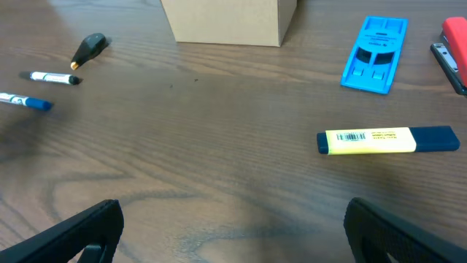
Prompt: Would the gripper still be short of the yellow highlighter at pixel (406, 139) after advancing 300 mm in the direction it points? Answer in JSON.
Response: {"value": false}

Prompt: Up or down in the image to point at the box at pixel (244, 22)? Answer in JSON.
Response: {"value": "up"}

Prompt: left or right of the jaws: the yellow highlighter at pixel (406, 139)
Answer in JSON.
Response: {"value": "right"}

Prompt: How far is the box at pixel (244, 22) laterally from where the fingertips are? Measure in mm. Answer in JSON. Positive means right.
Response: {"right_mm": 17}

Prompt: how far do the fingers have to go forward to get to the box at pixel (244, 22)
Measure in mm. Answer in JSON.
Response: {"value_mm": 310}

